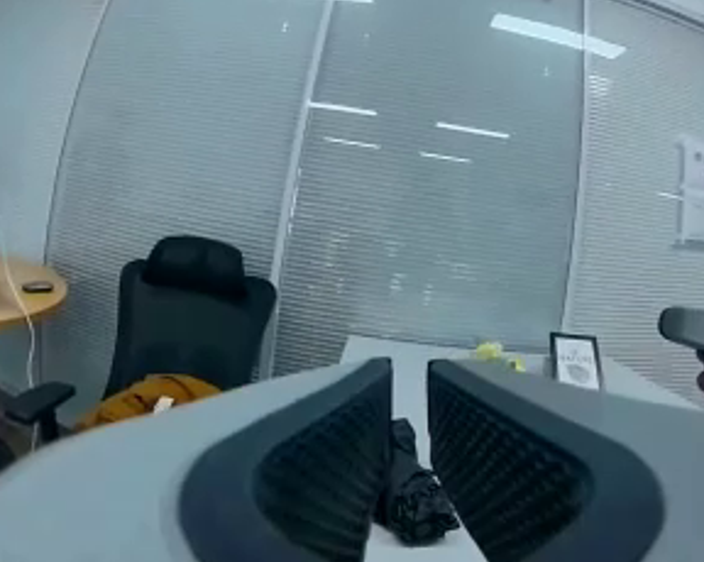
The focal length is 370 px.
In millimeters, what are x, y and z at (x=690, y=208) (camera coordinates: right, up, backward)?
(1494, 237, -1211)

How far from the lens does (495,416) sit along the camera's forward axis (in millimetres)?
87

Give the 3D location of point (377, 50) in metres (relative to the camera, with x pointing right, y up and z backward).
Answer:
(0.076, 0.885, -1.235)

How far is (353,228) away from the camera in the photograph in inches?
52.72

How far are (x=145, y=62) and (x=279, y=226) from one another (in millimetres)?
936

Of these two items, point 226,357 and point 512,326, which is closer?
point 226,357

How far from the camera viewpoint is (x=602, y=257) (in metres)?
1.27

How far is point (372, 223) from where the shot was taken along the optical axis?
52.37 inches

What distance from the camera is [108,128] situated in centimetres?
136.9

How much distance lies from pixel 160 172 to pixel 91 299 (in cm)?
61.7

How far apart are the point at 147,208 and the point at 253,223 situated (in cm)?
44.9

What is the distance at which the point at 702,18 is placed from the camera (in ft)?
3.39

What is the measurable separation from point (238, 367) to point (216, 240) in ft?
1.40

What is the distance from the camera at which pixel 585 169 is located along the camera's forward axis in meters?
1.23

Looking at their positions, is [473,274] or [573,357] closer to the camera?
[573,357]

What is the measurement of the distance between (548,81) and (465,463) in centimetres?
156.3

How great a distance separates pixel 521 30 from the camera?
3.827 feet

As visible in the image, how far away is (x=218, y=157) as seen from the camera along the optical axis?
1.35 m

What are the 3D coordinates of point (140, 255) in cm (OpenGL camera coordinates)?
(-84.3, 7.0, -142.6)

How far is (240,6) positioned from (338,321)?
134.3 centimetres
